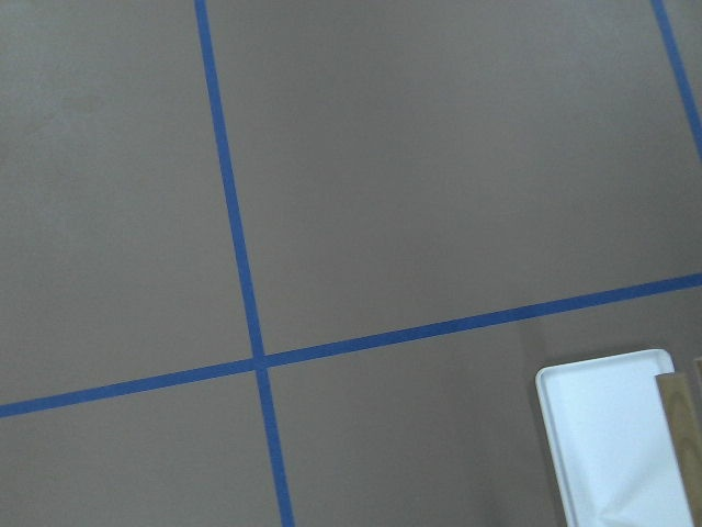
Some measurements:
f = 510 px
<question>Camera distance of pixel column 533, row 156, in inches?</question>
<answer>About 17.3in</answer>
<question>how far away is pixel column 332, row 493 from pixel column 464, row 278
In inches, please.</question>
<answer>About 8.0in</answer>
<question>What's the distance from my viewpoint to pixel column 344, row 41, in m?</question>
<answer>About 0.458m</answer>
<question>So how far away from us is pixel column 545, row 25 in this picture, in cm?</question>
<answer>About 45.4cm</answer>
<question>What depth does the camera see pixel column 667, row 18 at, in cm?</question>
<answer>About 45.2cm</answer>
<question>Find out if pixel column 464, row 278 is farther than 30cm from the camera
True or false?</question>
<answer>True</answer>
